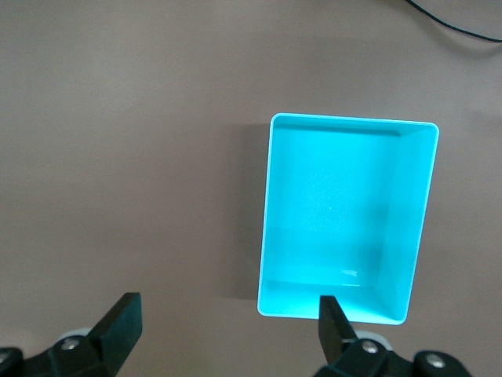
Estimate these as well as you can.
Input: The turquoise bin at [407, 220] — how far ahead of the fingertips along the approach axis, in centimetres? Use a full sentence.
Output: Ignoring sideways offset, the turquoise bin at [407, 220] is ahead of the fingertips along the approach axis by 32.9 cm.
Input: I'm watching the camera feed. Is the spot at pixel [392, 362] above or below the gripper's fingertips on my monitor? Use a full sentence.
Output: The spot at pixel [392, 362] appears below the gripper's fingertips in the image.
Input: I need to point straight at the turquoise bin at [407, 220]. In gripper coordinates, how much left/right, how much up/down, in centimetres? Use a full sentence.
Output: To center the turquoise bin at [407, 220] on the tool axis, the gripper moves 26.8 cm to the right and 2.9 cm down.
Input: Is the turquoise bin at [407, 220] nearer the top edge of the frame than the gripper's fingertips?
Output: Yes.
